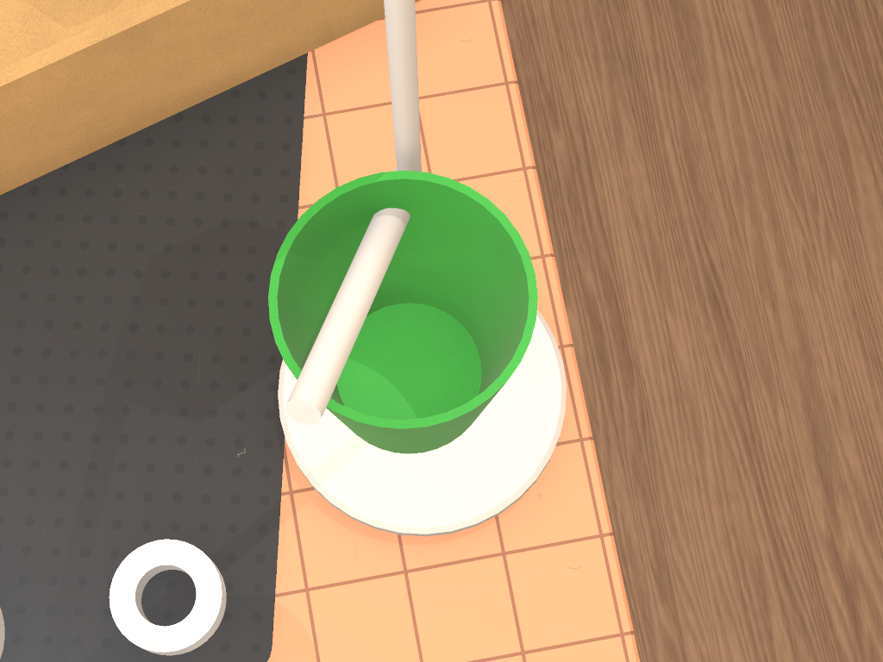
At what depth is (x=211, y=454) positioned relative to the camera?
0.95 meters

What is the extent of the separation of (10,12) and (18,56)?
2.9 centimetres

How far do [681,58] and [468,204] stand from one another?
1.46 m

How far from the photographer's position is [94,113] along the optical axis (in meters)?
0.95

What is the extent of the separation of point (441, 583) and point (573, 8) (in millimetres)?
1207

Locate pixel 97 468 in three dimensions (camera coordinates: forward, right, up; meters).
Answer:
(0.944, -0.188, -0.075)

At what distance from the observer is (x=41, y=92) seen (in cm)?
90.0

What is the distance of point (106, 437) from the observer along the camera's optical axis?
37.35 inches

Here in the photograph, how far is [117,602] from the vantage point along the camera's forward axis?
0.91 m

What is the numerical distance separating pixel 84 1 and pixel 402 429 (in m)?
0.54

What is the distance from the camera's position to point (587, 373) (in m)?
1.90

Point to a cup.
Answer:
[419,311]

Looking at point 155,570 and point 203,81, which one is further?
point 203,81

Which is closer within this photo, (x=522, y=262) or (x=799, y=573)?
(x=522, y=262)

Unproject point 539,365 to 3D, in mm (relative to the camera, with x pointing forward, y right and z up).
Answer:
(944, 53, -19)

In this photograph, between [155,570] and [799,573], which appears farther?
[799,573]

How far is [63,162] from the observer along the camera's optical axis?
3.238 ft

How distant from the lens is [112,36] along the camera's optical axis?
883 mm
